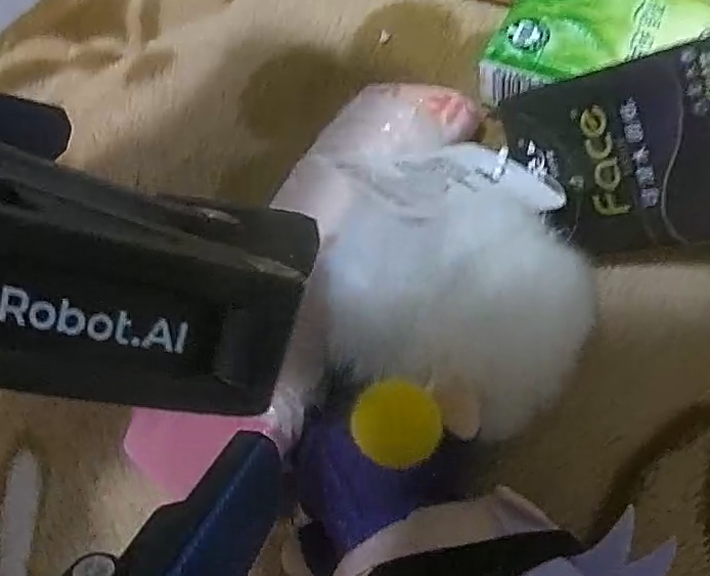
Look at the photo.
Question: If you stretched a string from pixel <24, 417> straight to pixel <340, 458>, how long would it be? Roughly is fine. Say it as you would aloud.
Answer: Fourteen centimetres.

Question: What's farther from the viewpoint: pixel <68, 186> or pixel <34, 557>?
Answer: Pixel <34, 557>.

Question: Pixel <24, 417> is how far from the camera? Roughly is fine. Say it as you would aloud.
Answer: Twenty centimetres.

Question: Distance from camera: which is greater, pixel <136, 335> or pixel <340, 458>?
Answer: Pixel <340, 458>.

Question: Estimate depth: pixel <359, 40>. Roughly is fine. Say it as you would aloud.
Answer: Twenty-three centimetres.

